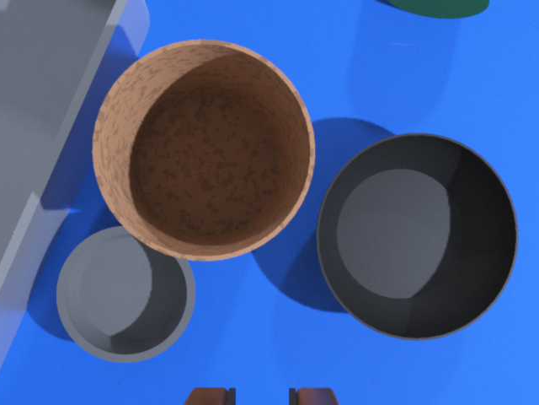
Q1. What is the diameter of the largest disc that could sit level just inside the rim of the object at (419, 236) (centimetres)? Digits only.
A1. 9.8

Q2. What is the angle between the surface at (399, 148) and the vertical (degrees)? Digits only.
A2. 29

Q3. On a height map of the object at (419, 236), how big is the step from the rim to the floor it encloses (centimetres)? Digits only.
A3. 2.8

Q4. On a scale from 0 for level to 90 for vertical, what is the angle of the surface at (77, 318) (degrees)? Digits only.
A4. 84

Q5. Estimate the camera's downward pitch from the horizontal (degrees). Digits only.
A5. 85

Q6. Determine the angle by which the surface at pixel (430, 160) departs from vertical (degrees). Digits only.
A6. 36

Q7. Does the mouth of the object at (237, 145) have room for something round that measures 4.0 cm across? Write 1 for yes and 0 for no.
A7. 1

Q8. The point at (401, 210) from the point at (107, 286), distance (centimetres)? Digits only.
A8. 15.8

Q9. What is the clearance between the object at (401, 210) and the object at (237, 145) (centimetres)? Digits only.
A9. 1.8

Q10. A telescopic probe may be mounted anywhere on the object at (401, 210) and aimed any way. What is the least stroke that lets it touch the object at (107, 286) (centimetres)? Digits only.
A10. 6.1

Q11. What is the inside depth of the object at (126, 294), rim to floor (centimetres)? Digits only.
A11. 1.9

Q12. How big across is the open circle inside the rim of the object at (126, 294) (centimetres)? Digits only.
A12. 5.8

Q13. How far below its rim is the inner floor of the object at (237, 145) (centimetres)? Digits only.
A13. 9.2

